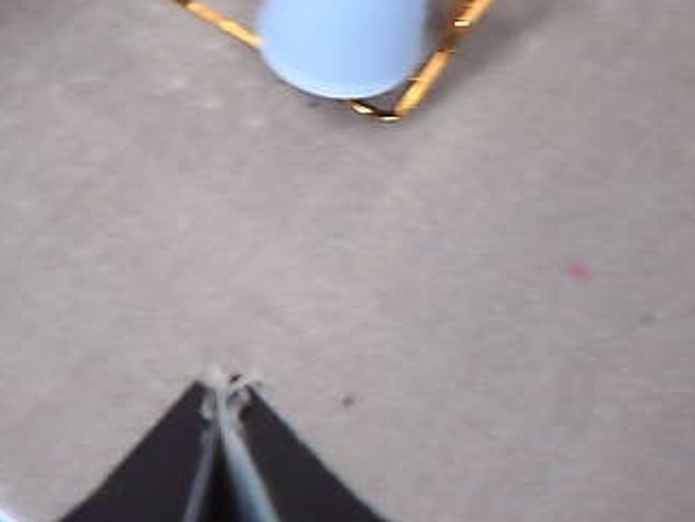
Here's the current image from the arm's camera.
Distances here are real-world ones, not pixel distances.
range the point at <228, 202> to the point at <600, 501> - 0.22 m
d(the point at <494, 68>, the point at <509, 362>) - 0.17 m
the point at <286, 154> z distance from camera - 0.50 m
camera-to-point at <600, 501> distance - 0.44 m
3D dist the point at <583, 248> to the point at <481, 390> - 0.09 m
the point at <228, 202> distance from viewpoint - 0.48 m
